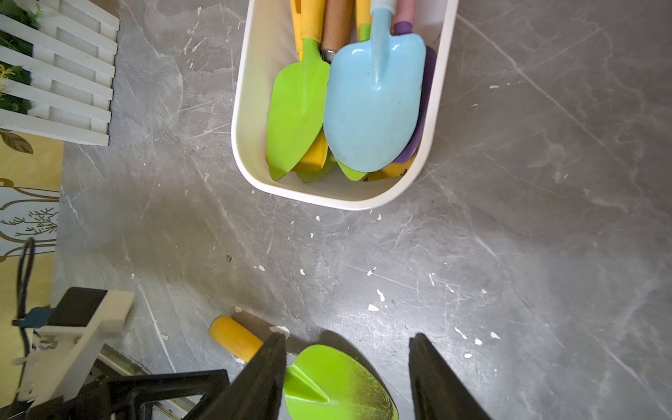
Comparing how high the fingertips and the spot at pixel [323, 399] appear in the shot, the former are higher.
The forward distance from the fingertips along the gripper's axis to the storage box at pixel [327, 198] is 9 cm.
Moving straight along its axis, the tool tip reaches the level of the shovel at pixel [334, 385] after 6 cm.
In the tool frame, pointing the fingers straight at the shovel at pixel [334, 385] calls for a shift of 1 cm to the left and 14 cm down.
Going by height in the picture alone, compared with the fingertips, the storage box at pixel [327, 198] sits higher.
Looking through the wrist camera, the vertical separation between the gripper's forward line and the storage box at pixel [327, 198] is 2 cm up.
